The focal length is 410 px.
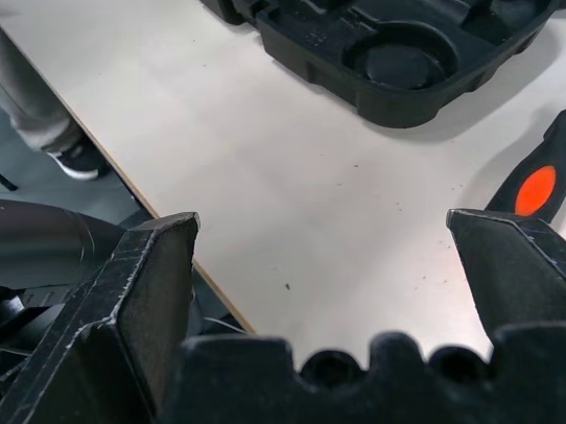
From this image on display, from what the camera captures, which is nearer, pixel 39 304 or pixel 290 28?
pixel 290 28

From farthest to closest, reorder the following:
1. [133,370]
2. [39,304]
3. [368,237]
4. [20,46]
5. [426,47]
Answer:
1. [39,304]
2. [20,46]
3. [426,47]
4. [368,237]
5. [133,370]

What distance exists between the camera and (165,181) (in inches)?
8.16

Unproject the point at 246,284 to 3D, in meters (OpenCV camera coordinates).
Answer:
(-0.015, 0.031, 0.177)

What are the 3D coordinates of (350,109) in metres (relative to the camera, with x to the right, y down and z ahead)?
(0.037, -0.056, 0.225)

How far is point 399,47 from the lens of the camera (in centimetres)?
22.0

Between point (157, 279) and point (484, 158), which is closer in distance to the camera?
point (157, 279)

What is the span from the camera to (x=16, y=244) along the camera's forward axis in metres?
0.37

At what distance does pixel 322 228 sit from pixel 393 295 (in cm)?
4.3

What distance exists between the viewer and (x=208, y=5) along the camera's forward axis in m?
0.27

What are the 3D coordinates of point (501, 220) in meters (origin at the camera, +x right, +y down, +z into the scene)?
(0.043, 0.002, 0.079)

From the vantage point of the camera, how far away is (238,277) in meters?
0.18

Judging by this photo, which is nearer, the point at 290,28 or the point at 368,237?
the point at 368,237

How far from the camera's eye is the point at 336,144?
21.3 centimetres

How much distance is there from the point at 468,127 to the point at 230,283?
0.14 m

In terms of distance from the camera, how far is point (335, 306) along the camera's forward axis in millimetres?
169

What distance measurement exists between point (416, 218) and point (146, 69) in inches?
7.07

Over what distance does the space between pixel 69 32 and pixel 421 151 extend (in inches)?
9.31

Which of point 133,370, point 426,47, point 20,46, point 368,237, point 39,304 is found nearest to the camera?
point 133,370

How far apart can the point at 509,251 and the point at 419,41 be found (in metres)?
0.18

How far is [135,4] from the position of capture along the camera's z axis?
0.28 meters

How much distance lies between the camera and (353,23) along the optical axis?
23.0 centimetres

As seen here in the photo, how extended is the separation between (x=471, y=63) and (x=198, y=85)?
0.15 meters
